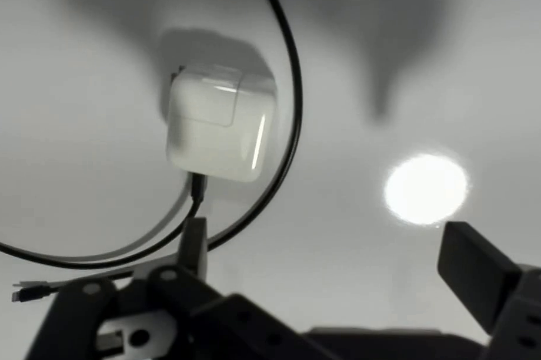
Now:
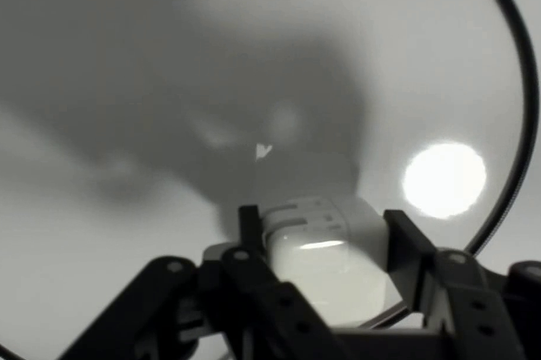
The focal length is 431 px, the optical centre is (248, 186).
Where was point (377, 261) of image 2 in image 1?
moved
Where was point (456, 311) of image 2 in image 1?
on the gripper
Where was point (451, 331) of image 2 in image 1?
on the gripper
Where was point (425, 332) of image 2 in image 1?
on the gripper
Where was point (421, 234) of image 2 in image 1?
on the gripper
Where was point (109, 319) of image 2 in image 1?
on the gripper
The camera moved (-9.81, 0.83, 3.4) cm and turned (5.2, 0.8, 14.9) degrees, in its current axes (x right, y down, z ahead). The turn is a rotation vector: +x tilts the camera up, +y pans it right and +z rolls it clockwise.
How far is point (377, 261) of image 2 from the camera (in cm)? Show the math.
Same point in image 1: it moved, so can't triangulate
Depth ≈ 15.6 cm
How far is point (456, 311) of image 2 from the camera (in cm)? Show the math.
Same point in image 1: it moves with the camera, so can't triangulate
Depth ≈ 9.4 cm
